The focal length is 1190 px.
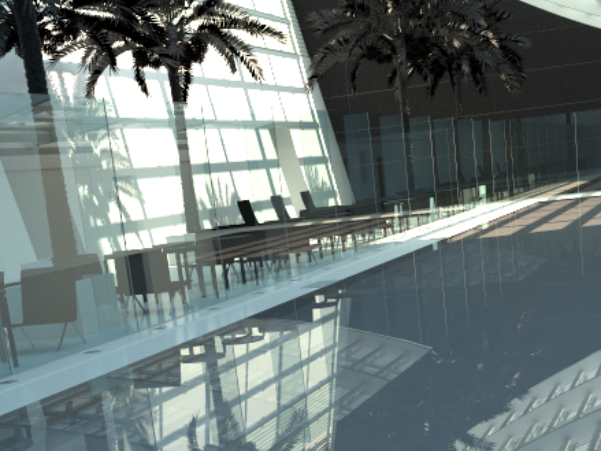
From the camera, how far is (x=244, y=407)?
877 cm

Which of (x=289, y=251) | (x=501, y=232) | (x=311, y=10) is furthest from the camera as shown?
(x=311, y=10)

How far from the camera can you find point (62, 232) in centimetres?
1300

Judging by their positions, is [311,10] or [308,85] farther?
[311,10]

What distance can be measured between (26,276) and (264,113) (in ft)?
25.4

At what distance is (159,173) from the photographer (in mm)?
15451

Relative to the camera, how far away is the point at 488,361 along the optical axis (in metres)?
9.62

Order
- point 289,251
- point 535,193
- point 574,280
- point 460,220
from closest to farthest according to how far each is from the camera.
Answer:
point 574,280 < point 289,251 < point 460,220 < point 535,193

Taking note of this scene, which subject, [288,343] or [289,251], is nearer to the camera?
[288,343]

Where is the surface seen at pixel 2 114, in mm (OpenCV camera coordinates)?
(-2890, -1027, 12223)

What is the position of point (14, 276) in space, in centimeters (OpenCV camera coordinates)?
(-281, 50, 1200)

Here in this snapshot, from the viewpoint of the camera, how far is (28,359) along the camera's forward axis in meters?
12.0

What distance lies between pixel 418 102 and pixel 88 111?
103ft

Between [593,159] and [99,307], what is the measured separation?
3060cm

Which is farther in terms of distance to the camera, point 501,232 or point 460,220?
point 460,220

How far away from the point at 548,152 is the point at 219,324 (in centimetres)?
2919

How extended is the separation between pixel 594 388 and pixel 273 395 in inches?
98.3

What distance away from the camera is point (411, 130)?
1123 inches

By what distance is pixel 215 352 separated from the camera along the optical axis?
1201 cm

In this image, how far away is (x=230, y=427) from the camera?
8.09 metres

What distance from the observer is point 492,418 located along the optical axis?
7401 mm

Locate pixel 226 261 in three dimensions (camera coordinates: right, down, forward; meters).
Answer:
(-1.04, 0.51, 17.21)

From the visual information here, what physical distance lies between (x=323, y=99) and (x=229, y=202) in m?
28.5
